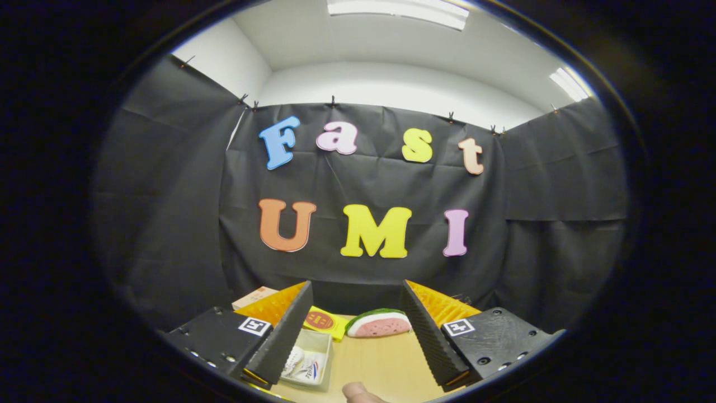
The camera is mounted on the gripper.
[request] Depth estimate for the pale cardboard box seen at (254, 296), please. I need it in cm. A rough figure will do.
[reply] around 68 centimetres
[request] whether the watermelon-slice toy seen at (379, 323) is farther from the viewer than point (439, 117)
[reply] nope
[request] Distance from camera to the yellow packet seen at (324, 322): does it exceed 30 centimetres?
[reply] yep
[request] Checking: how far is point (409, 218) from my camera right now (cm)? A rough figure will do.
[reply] around 103 centimetres
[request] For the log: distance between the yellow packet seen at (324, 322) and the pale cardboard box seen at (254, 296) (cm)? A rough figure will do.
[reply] around 42 centimetres
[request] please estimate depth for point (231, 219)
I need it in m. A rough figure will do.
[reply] around 0.96 metres
